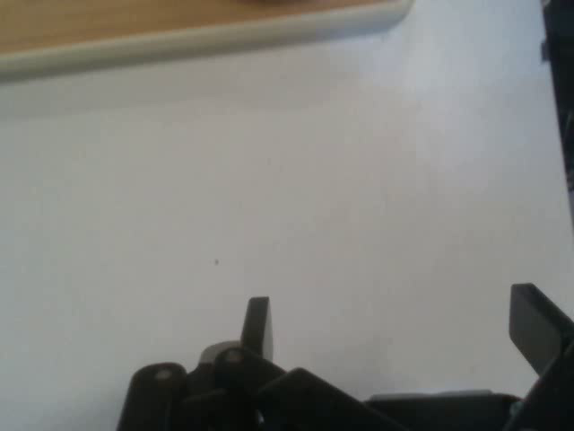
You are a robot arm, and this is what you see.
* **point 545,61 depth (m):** 0.331
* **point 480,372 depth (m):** 0.325
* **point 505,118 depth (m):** 0.330
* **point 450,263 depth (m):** 0.327
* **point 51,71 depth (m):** 0.329
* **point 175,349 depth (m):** 0.325
